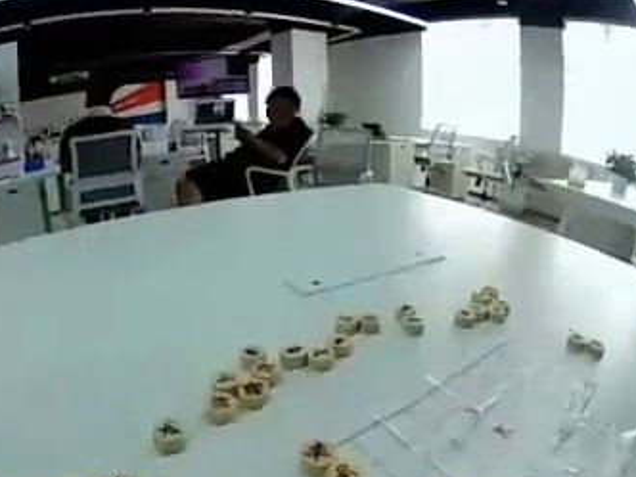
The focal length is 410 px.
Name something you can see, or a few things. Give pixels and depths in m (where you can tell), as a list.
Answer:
- white table (98, 309): 0.458 m
- clear chessboard sheet (520, 443)

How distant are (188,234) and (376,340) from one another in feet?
1.60

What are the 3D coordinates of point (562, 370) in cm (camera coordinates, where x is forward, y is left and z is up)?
(36.4, -27.0, -12.7)

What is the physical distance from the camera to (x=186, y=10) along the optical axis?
449.9 centimetres

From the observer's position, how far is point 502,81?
448.5cm

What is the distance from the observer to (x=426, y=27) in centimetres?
515.6

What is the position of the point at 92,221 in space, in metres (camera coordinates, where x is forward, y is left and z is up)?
(2.411, 1.491, 0.162)

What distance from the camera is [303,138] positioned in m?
2.57

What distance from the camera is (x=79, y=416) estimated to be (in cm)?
27.1

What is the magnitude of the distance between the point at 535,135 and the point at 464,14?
1.81m

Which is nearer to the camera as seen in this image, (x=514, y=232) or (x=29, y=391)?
(x=29, y=391)

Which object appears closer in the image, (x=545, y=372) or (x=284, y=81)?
(x=545, y=372)

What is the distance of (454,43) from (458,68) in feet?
1.22

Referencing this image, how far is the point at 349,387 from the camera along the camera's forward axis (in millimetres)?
337

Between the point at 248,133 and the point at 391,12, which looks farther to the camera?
the point at 391,12

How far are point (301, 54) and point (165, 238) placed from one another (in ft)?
19.82

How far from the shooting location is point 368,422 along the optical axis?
295 millimetres

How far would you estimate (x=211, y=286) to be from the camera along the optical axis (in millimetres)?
537
